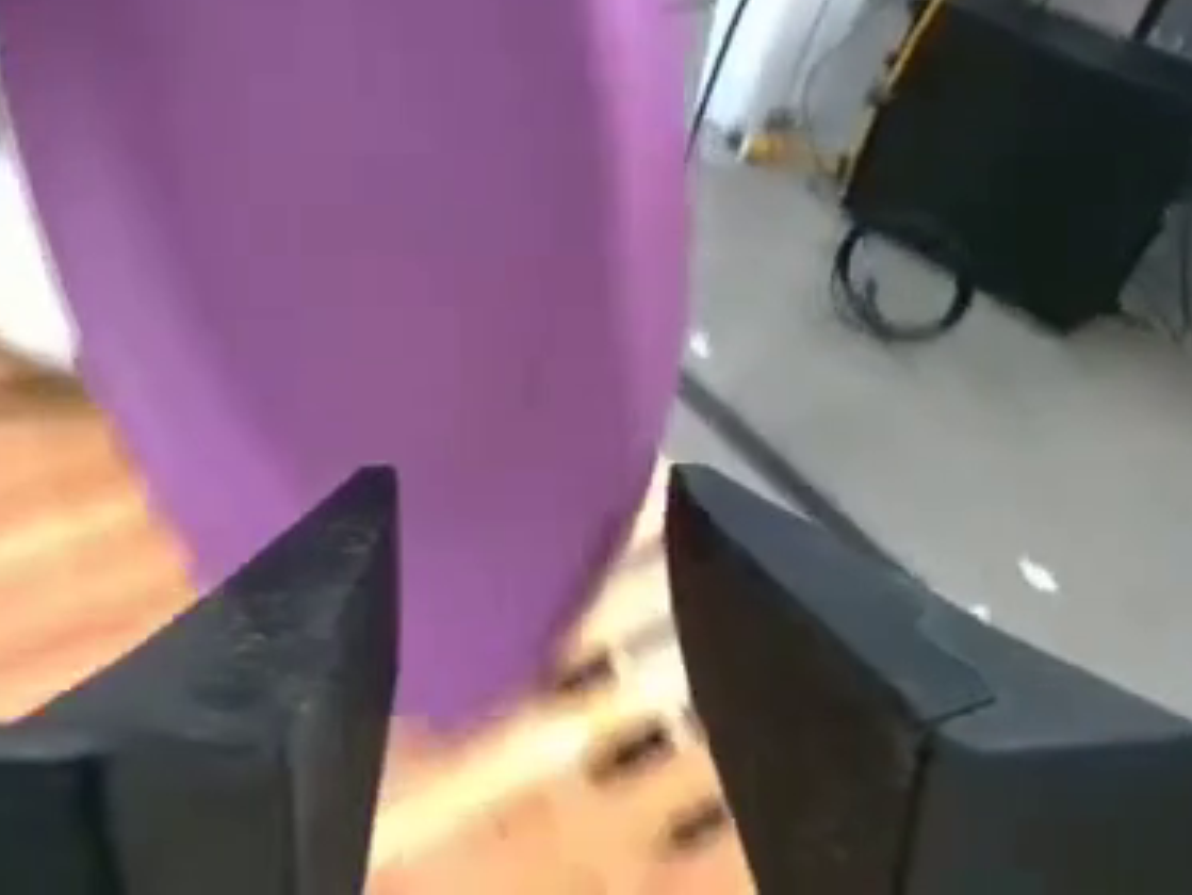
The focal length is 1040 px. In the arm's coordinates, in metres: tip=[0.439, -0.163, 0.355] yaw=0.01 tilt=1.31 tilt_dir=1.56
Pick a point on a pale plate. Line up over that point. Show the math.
Pale plate: at (1, 289)
Spot straight below the gripper: (546, 506)
Error right in the image ≈ -0.170 m
Error up in the image ≈ 0.258 m
Image right, in the arm's axes = (cos(yaw), sin(yaw)) = (cos(0.01), sin(0.01)) = (1.000, 0.010)
Image up, in the arm's axes = (-sin(yaw), cos(yaw)) = (-0.010, 1.000)
Move = error right * image right + error up * image up = -0.170 * (1.000, 0.010) + 0.258 * (-0.010, 1.000) = (-0.173, 0.256) m
Goal = tip + move = (0.439, -0.163) + (-0.173, 0.256) = (0.266, 0.093) m
Length of the move = sqrt((-0.173)^2 + 0.256^2) = 0.309 m
Already lined up (within 0.02 m)? 0.309 >= 0.02, so no
